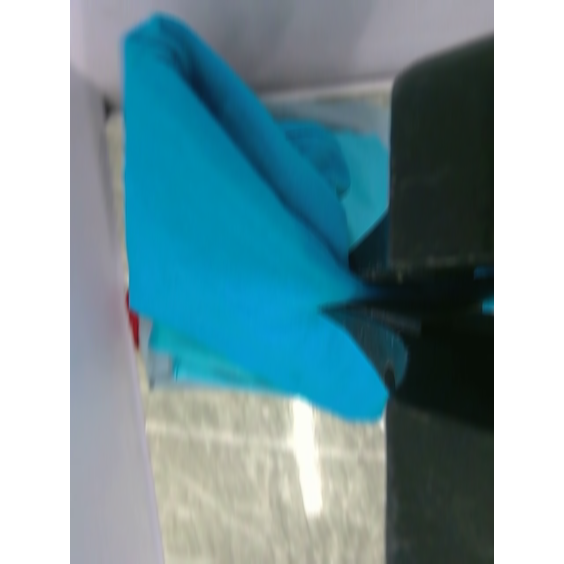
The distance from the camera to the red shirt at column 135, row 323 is 36.6 cm.
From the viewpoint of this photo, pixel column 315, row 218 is 12.7 cm away.
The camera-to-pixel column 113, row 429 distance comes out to 31.8 cm.
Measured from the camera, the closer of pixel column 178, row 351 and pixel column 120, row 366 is pixel column 178, row 351.
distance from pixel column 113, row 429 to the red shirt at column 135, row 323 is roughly 10.3 cm
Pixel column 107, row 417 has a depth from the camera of 30.9 cm.
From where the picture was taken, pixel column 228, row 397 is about 37.3 cm away.
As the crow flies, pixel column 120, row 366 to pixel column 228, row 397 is 11.4 cm.
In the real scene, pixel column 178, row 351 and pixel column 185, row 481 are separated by 17.9 cm, point to point.
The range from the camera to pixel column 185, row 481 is 37.6 cm.
